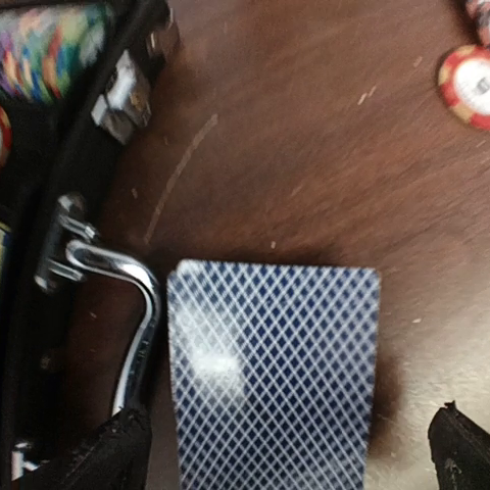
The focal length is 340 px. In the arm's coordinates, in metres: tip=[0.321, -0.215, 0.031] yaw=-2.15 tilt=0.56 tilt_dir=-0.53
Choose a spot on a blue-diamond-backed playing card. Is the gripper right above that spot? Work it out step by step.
Blue-diamond-backed playing card: pixel (273, 342)
Where the gripper would land: (289, 429)
Offset right in the picture ≈ -0.004 m
Offset up in the picture ≈ 0.027 m
Picture right, in the arm's axes = (cos(yaw), sin(yaw)) = (cos(-2.15), sin(-2.15)) = (-0.547, -0.837)
Picture up, in the arm's axes = (-sin(yaw), cos(yaw)) = (0.837, -0.547)
Move = offset right · picture right + offset up · picture up = -0.004 · (-0.547, -0.837) + 0.027 · (0.837, -0.547) = (0.025, -0.011) m
Target = tip + move = (0.321, -0.215) + (0.025, -0.011) = (0.346, -0.226) m
Distance to move = √(0.025² + (-0.011)²) = 0.027 m
Lined up (within 0.02 m)? 0.027 ≥ 0.02, so no
